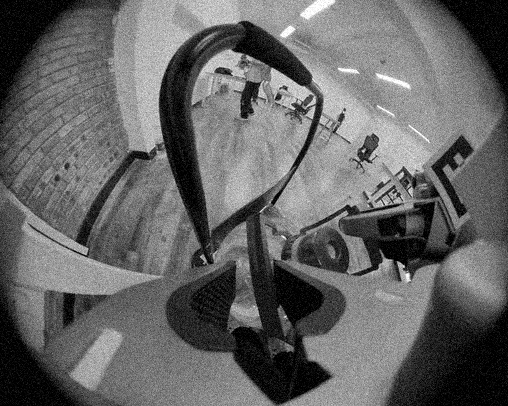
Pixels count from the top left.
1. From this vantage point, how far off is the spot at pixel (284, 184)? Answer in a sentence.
The camera is separated from the spot at pixel (284, 184) by 20.7 in.
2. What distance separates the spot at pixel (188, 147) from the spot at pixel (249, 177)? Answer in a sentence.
Going straight from the spot at pixel (188, 147) to the spot at pixel (249, 177) covers 41.4 in.
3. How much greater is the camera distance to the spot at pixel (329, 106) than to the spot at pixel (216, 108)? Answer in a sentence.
The spot at pixel (329, 106) is more remote from the camera than the spot at pixel (216, 108) by 75.1 in.
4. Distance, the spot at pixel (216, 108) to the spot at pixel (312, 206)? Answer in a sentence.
Measured point to point, the spot at pixel (216, 108) and the spot at pixel (312, 206) are 103.2 in apart.
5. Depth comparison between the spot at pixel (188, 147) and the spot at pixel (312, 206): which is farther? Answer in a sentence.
Between the spot at pixel (188, 147) and the spot at pixel (312, 206), the one lying at greater depth is the spot at pixel (312, 206).
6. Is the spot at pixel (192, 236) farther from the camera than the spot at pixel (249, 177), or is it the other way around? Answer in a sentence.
Between the spot at pixel (192, 236) and the spot at pixel (249, 177), the object deeper in the scene is the spot at pixel (249, 177).
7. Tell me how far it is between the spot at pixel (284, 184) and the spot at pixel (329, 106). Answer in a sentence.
distance from the spot at pixel (284, 184) to the spot at pixel (329, 106) is roughly 254.9 in
